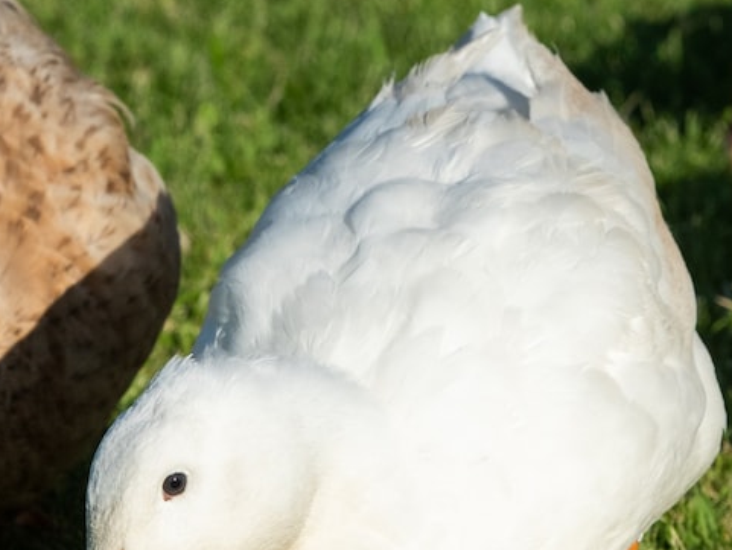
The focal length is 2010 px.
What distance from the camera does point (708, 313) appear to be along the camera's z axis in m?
5.39

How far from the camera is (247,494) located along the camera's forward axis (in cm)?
287

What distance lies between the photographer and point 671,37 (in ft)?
22.3

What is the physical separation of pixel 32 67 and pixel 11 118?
233 millimetres

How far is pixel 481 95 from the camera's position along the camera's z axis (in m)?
3.99

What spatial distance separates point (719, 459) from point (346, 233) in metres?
1.42

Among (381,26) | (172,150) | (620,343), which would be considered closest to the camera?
(620,343)

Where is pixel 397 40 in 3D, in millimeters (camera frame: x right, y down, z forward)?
(106, -786, 6778)

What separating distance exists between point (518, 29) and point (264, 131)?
187 cm

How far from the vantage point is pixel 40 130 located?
4.13m

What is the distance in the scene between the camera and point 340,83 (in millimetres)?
6414

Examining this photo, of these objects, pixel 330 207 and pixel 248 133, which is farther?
pixel 248 133

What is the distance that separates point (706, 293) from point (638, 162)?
144 cm

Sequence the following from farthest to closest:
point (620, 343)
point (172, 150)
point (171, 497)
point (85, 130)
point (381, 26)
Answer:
point (381, 26) > point (172, 150) > point (85, 130) > point (620, 343) > point (171, 497)

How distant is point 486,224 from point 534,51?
82 cm

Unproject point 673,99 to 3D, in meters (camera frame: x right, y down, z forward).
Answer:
(0.99, -0.57, 6.66)

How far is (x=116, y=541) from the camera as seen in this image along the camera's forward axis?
282 centimetres

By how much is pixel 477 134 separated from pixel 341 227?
1.37 feet

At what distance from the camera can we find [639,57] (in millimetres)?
6810

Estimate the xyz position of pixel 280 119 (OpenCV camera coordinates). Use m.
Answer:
(-0.26, -0.48, 6.24)

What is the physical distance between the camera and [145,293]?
4.06m

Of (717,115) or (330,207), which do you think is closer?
(330,207)

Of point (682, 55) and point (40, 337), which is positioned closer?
point (40, 337)
